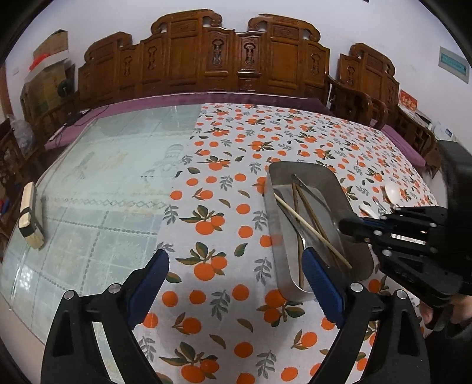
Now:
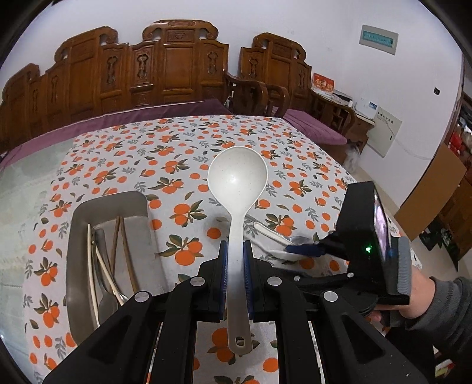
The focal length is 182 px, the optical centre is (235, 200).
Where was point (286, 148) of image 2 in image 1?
[392, 160]
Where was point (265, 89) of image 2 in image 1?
[370, 102]
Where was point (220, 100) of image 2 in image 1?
[321, 101]
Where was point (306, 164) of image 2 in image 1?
[406, 177]
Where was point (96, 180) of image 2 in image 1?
[253, 147]
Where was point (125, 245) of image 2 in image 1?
[306, 207]
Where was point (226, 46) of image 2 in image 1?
[328, 50]
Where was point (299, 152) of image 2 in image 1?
[400, 166]
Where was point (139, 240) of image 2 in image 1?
[316, 205]
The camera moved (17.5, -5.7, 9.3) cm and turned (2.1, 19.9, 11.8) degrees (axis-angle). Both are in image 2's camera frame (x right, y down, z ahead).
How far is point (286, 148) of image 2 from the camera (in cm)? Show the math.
In image 1: (392, 160)
Lens distortion: too large to triangulate
Depth ~ 52.4 cm
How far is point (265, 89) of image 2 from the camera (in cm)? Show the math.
In image 1: (370, 102)
Lens distortion: too large to triangulate
Depth ~ 71.2 cm
